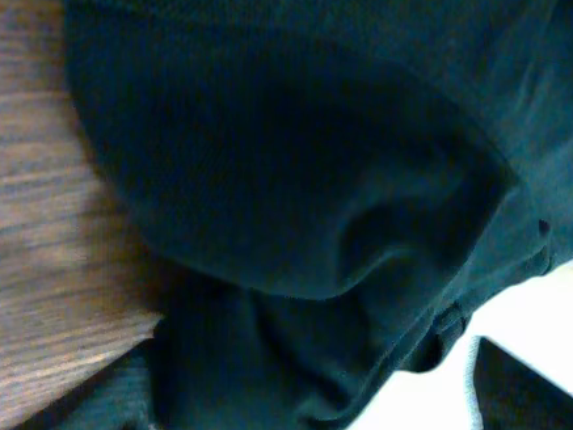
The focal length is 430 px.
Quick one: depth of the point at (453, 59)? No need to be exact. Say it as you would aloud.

Ten centimetres.

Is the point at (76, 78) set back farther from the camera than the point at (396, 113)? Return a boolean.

False

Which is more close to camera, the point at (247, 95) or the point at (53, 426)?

The point at (53, 426).

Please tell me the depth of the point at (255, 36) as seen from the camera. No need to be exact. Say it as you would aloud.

Eight centimetres.

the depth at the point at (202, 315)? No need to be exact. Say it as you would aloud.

Ten centimetres.

